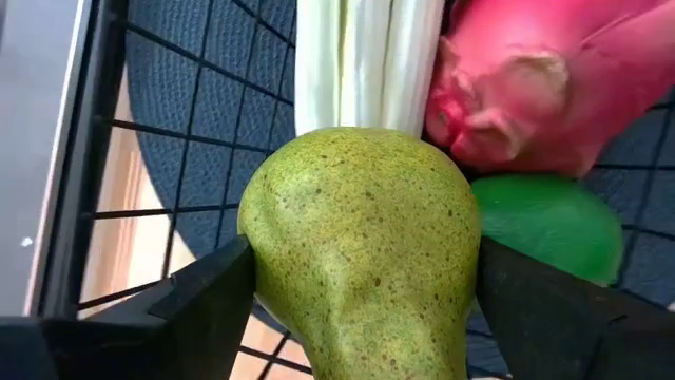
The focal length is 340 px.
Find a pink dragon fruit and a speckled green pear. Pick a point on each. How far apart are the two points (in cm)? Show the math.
Pink dragon fruit: pixel (554, 69), depth: about 10.8 cm
Speckled green pear: pixel (360, 222), depth: about 8.4 cm
Difference in the image plane: about 7.9 cm
Depth difference = 10.8 - 8.4 = 2.4 cm
Straight-line distance = sqrt(difference in the image plane^2 + depth difference^2) = sqrt(7.9^2 + 2.4^2) = 8.3 cm
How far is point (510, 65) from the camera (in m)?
0.115
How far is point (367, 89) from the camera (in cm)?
13.6
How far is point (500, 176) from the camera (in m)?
0.146
